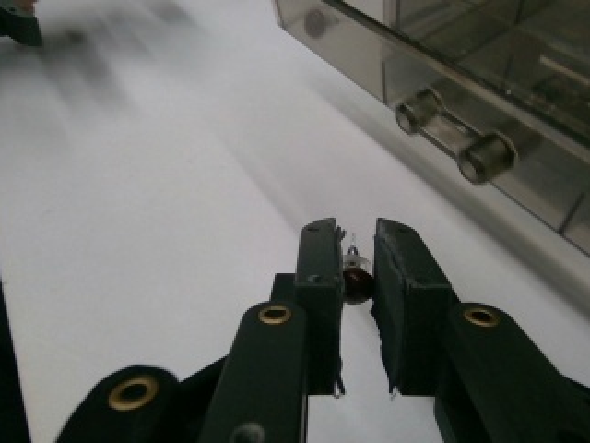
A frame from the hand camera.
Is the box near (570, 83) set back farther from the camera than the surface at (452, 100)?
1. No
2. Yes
2. Yes
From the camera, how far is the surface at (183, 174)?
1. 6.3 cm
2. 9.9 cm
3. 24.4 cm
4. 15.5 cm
3. 24.4 cm
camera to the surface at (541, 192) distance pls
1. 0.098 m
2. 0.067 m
1. 0.098 m
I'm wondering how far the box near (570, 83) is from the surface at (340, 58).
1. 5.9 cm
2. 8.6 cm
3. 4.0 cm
2. 8.6 cm
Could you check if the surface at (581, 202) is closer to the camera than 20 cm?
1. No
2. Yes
2. Yes
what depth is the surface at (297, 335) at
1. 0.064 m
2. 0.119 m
1. 0.064 m
